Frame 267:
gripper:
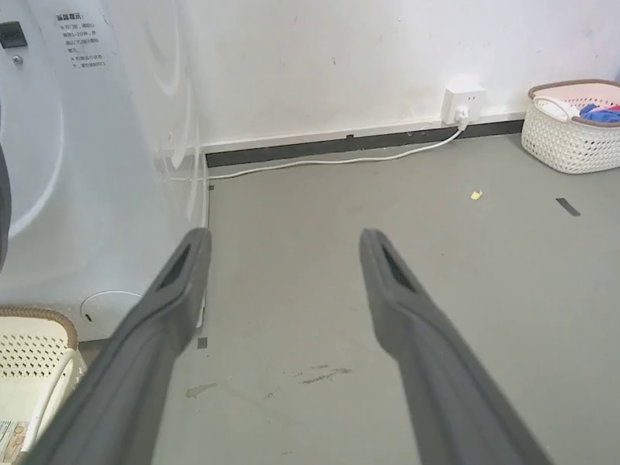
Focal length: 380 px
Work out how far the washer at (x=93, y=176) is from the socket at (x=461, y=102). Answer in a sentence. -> In the real scene, the washer at (x=93, y=176) and the socket at (x=461, y=102) are separated by 36in, point to point.
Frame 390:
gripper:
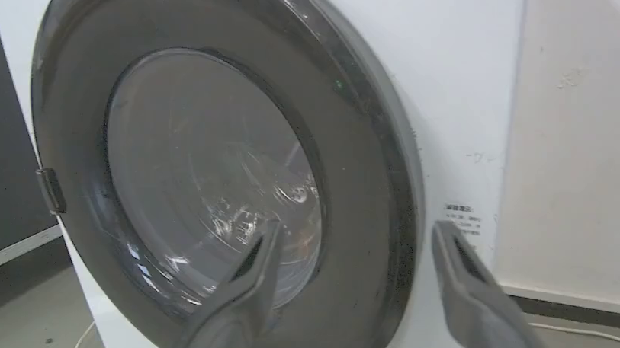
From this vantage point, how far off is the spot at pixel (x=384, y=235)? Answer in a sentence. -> The spot at pixel (x=384, y=235) is at a depth of 12in.
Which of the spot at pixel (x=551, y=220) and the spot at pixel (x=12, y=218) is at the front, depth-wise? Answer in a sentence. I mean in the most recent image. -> For the spot at pixel (x=551, y=220) versus the spot at pixel (x=12, y=218), closer to the camera is the spot at pixel (x=551, y=220).
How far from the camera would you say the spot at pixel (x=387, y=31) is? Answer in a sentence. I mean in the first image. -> Relative to the camera, the spot at pixel (x=387, y=31) sits at a depth of 34in.
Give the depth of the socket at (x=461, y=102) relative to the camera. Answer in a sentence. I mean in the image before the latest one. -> The distance from the camera to the socket at (x=461, y=102) is 40in.
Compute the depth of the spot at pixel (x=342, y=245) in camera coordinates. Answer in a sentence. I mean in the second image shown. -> The spot at pixel (x=342, y=245) is at a depth of 13in.
